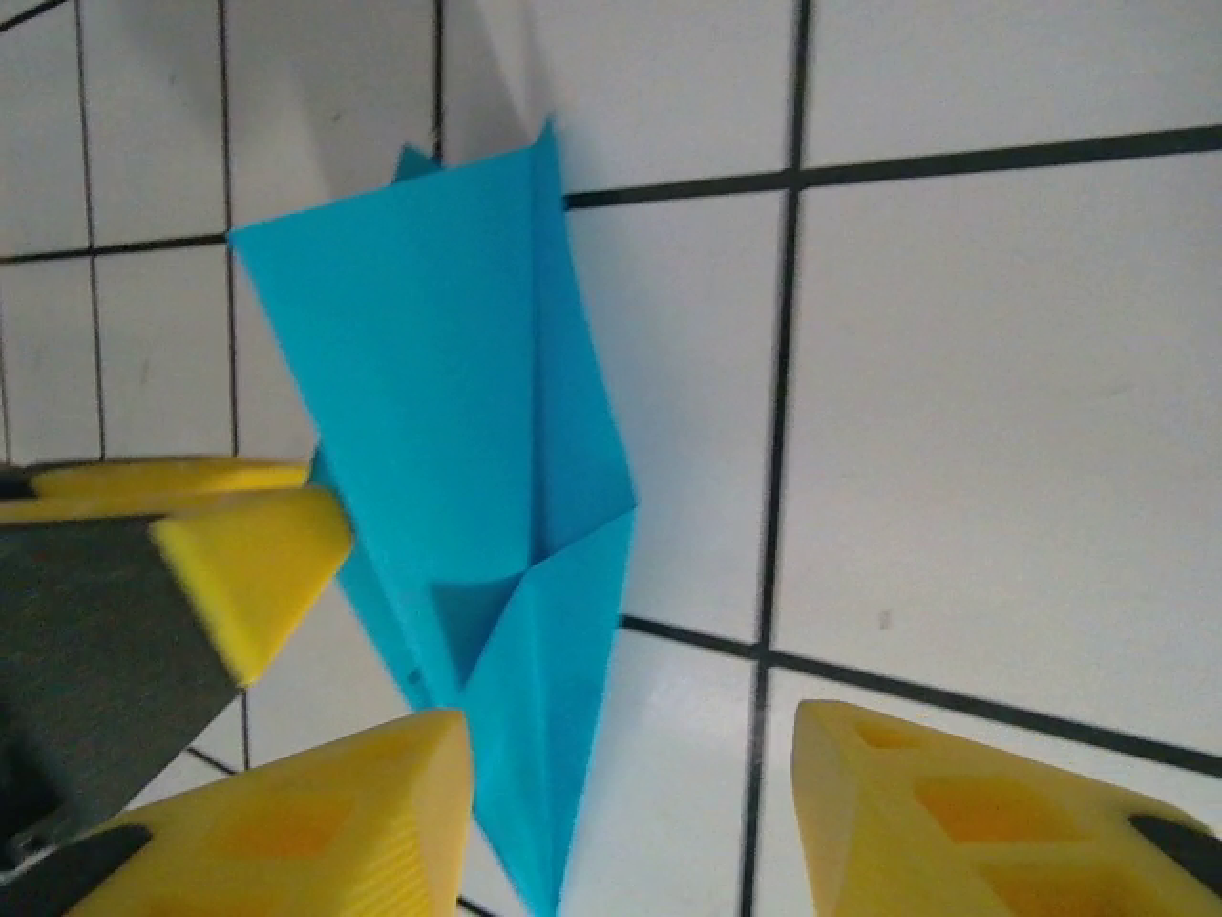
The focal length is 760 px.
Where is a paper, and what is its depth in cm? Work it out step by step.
Position in the image: (422, 300)
Edges: (393, 186), (583, 779)
Apparent span = sqrt((583 - 393)^2 + (779 - 186)^2) = 623 px
Physical span ≈ 14.2 cm
Distance from the camera = focal length * physical span / apparent span = 760 * 14.2 / 623 = 17.3 cm
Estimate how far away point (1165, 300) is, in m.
0.121
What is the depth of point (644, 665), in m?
0.182
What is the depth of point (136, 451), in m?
0.305
